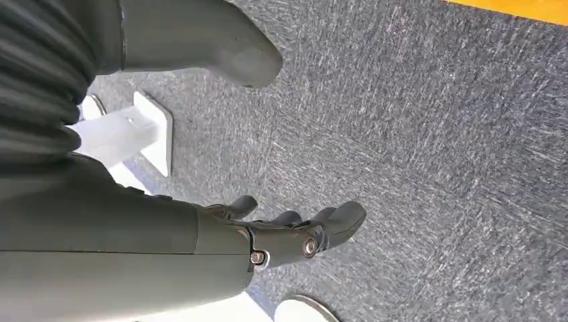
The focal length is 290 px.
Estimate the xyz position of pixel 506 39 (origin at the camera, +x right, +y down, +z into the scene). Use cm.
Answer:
(34.9, -19.4, 45.1)

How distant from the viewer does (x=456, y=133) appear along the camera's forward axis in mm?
534

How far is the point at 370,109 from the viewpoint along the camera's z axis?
629 mm

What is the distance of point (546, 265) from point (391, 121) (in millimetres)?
374

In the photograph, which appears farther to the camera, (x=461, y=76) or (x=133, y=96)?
(x=133, y=96)

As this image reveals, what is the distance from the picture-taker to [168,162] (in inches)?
49.50

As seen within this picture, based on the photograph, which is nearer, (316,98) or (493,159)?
(493,159)

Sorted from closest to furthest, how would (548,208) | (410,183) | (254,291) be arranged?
1. (548,208)
2. (410,183)
3. (254,291)

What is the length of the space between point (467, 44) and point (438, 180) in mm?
254

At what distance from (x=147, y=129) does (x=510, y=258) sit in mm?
1195

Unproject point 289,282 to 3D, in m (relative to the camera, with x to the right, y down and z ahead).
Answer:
(0.016, 0.414, 1.001)

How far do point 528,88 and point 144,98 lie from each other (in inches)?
47.99

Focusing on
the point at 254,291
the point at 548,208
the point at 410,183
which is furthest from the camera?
the point at 254,291

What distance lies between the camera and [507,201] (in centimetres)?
51.4

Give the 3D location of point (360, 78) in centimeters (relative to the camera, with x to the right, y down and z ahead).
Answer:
(16.3, -18.2, 62.1)

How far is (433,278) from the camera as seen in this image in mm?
653

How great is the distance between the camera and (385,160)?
0.64m

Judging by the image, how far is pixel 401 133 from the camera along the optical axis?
1.971ft

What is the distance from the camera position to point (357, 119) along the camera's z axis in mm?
655

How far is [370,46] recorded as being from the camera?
1.930 feet

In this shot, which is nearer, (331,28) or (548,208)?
(548,208)

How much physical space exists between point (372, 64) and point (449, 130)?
0.654 ft

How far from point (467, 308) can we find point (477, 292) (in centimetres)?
5.3
